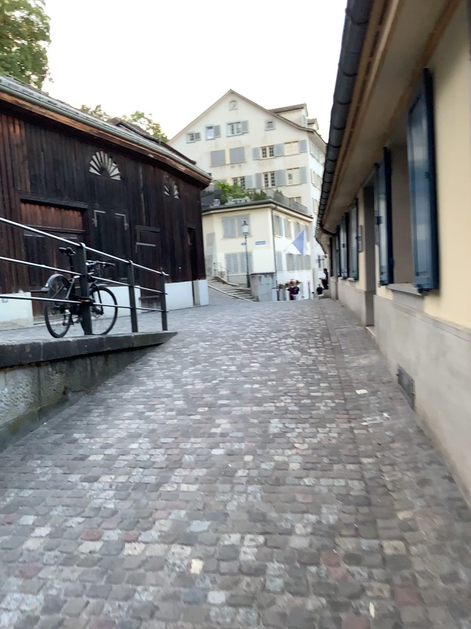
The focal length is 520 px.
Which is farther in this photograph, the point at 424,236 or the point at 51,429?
the point at 51,429

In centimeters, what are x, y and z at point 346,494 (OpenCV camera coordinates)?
(61, 101, 285)

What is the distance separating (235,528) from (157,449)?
3.83ft

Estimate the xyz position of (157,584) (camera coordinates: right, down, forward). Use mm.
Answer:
(-323, 1154, 2182)

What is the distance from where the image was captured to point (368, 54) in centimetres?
315

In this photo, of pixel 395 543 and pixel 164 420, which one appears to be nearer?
pixel 395 543

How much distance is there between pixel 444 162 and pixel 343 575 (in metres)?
2.06

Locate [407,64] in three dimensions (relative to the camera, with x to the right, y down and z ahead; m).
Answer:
(1.05, -1.48, 3.18)

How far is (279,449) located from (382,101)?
259 cm

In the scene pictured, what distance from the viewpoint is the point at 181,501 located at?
287 cm

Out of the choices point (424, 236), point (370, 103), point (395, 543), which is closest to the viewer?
point (395, 543)

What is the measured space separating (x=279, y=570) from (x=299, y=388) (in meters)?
2.77

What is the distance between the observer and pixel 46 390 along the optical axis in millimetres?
4453

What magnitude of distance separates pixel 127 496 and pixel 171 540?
56cm

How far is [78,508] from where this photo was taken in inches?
112

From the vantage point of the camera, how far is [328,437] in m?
3.64

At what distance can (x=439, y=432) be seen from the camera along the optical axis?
3.09 m

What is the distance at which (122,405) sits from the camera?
4625mm

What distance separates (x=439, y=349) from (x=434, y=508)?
2.98 ft

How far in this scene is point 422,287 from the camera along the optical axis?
317 cm

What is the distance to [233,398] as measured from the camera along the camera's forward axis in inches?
186

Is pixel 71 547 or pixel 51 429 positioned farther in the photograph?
pixel 51 429

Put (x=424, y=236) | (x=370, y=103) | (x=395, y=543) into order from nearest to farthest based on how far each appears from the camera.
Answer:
(x=395, y=543) → (x=424, y=236) → (x=370, y=103)
